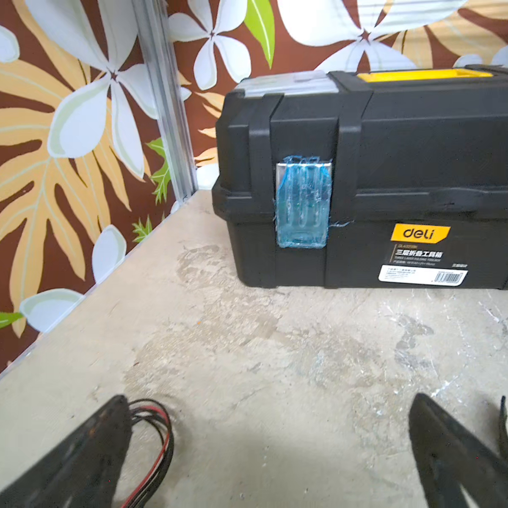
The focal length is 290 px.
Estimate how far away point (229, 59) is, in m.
0.460
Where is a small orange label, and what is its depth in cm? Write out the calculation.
Location: (421, 233)
Edges: (393, 231), (447, 235)
Apparent span = √((447 − 393)² + (235 − 231)²) = 54 px
True span ≈ 5.0 cm
Depth = focal length × true span ÷ apparent span = 290 × 5.0 ÷ 54 = 26.9 cm
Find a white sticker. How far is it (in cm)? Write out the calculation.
Location: (392, 274)
Edges: (380, 273), (463, 278)
Apparent span = √((463 − 380)² + (278 − 273)²) = 83 px
True span ≈ 8.6 cm
Depth = focal length × true span ÷ apparent span = 290 × 8.6 ÷ 83 = 30.0 cm
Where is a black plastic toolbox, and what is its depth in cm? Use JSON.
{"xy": [468, 159], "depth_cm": 22.7}
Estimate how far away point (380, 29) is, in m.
0.392
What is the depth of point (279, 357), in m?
0.255
